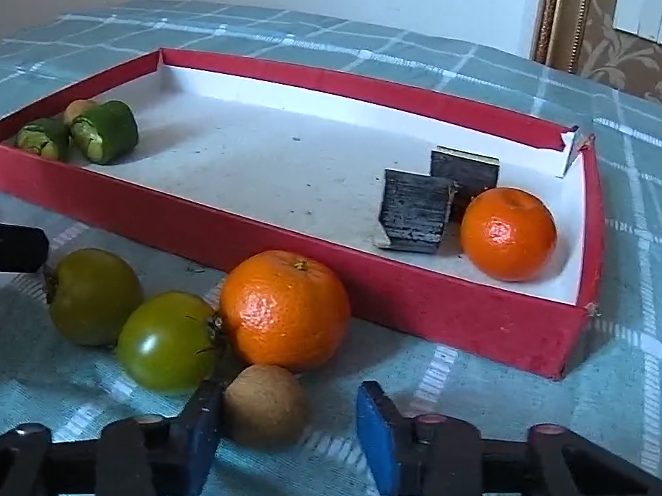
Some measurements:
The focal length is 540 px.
Q1. The orange at (284, 307) or the red shallow box: which one is nearer the camera?
A1. the orange

Q2. Planning a pinch grasp: is the orange at (284, 307) narrower than the 8.2 centimeters finger gap?
A2. yes

Q3. Tell me the distance from the viewpoint to the green fruit at (92, 288). (in cm)
A3. approximately 17.3 centimeters

Q4. Straight-line distance, the green fruit at (92, 288) to the orange at (284, 307)? (in cm)
A4. approximately 6.6 centimeters

